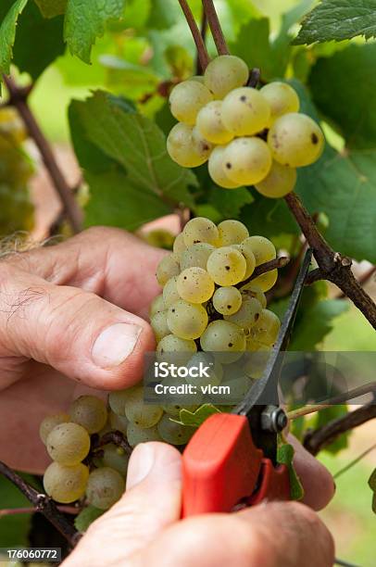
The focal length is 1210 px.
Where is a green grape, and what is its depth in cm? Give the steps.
Pixel: (295, 140)
Edge pixels: (270, 128), (320, 153)
Apparent span = √((320 - 270)² + (153 - 128)²) = 56 px
Physical span ≈ 1.8 cm
Depth = focal length × physical span / apparent span = 1210 × 1.8 / 56 = 38.9 cm
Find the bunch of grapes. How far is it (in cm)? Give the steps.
Pixel: (243, 130)
Edge pixels: (170, 94), (311, 163)
Apparent span = √((311 - 170)² + (163 - 94)²) = 157 px
Physical span ≈ 5.0 cm
Depth = focal length × physical span / apparent span = 1210 × 5.0 / 157 = 38.5 cm
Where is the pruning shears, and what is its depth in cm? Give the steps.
Pixel: (244, 440)
Edge pixels: (212, 510), (310, 251)
Apparent span = √((310 - 212)² + (510 - 251)²) = 277 px
Physical span ≈ 8.6 cm
Depth = focal length × physical span / apparent span = 1210 × 8.6 / 277 = 37.6 cm
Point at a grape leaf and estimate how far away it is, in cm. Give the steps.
Pixel: (294, 477)
Edge pixels: (282, 444), (299, 499)
Apparent span = √((299 - 282)² + (499 - 444)²) = 58 px
Physical span ≈ 2.0 cm
Depth = focal length × physical span / apparent span = 1210 × 2.0 / 58 = 41.7 cm
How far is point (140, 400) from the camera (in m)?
0.447
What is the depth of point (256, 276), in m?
0.435
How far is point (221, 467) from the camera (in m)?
0.357
